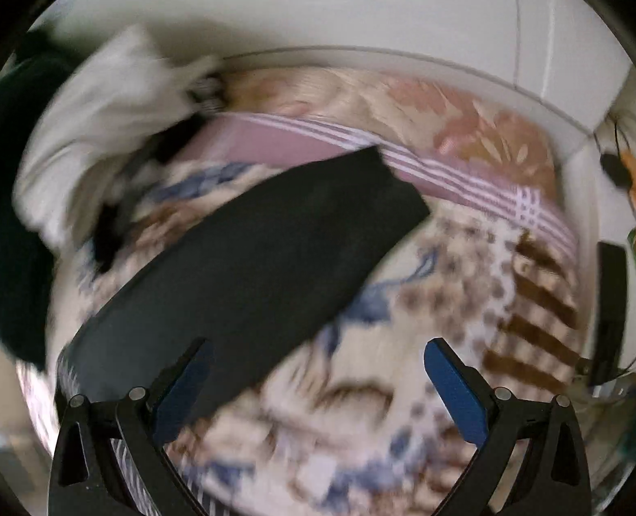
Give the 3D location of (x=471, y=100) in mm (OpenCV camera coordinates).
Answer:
(209, -220, 246)

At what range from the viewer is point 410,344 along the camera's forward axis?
7.41 inches

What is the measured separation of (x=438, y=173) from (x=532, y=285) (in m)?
0.149

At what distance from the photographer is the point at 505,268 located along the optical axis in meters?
0.186

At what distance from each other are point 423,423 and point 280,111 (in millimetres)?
373

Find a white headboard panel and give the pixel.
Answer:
[403, 29]

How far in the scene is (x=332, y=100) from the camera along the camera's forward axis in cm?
27.6

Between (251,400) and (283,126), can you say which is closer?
(251,400)

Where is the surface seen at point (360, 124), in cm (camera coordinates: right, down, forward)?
(4.8, -15.3, 25.7)

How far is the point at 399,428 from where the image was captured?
6.69 inches

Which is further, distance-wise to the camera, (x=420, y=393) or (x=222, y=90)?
(x=222, y=90)

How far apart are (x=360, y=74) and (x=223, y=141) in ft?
0.714

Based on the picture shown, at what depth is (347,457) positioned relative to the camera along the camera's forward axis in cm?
17.1

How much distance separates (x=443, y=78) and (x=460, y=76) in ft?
0.082

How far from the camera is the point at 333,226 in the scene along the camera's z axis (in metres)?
0.215

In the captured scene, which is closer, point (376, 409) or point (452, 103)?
point (376, 409)

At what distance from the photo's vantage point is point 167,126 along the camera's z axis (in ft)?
0.798

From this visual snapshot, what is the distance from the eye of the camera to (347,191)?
0.727ft
